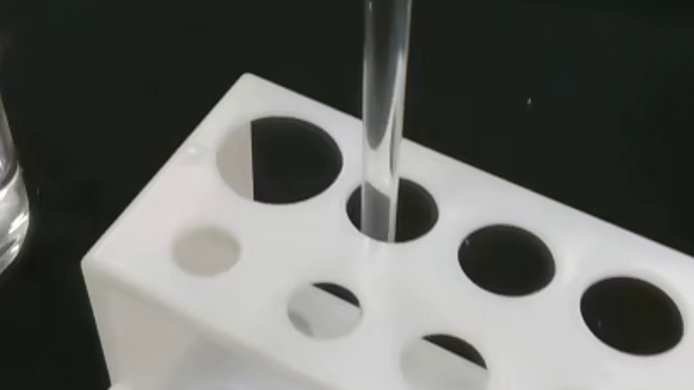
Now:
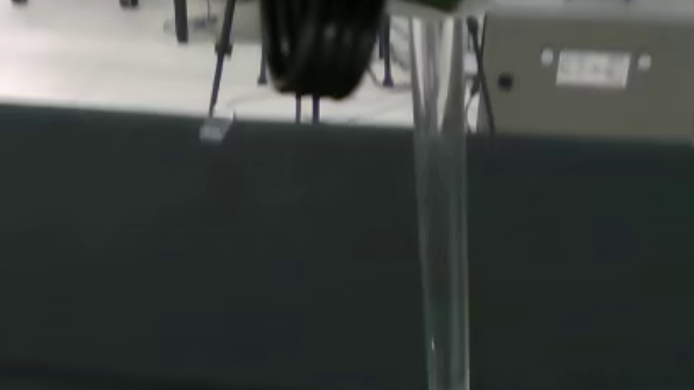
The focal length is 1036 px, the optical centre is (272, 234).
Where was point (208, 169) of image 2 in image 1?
out of view
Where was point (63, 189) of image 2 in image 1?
out of view
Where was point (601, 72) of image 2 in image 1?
out of view
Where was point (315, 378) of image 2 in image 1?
out of view
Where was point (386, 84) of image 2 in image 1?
out of view
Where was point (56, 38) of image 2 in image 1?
out of view
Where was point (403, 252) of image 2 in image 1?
out of view
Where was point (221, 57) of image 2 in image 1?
out of view
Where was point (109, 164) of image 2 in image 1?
out of view
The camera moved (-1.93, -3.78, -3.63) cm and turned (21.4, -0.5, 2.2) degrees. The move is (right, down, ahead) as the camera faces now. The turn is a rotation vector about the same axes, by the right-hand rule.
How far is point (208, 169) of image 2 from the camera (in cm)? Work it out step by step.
Match in image 1: out of view, so can't triangulate
Depth ≈ 73.9 cm
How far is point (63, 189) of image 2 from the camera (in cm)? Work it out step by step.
Match in image 1: out of view, so can't triangulate
Depth ≈ 71.8 cm
